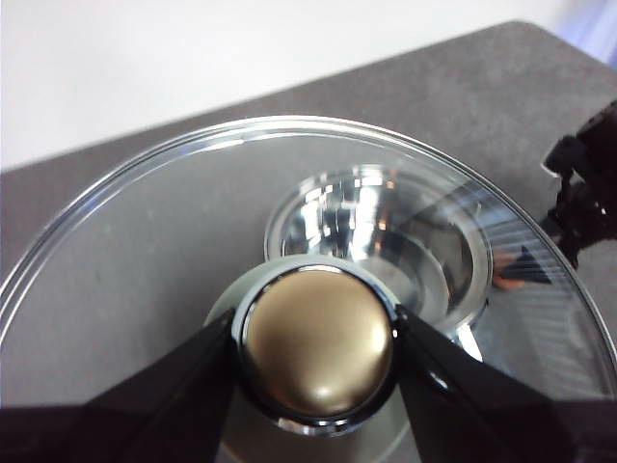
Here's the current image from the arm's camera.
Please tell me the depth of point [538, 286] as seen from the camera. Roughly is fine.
It's roughly 23 centimetres from the lens.
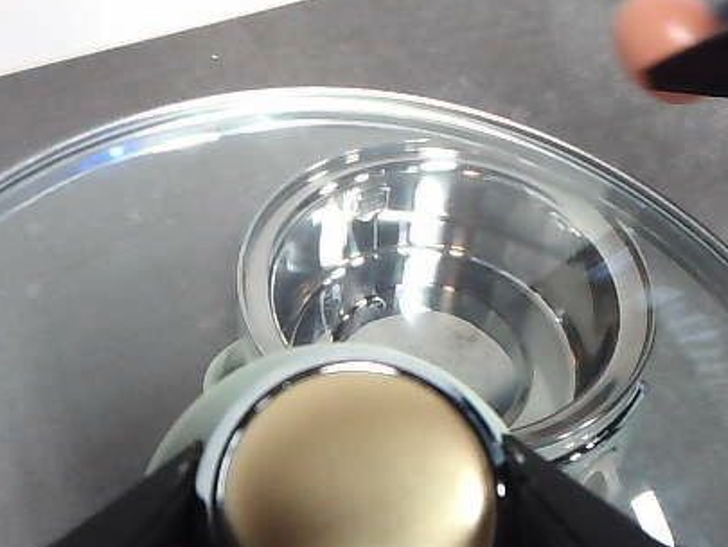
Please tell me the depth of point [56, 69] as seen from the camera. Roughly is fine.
It's roughly 82 centimetres from the lens.
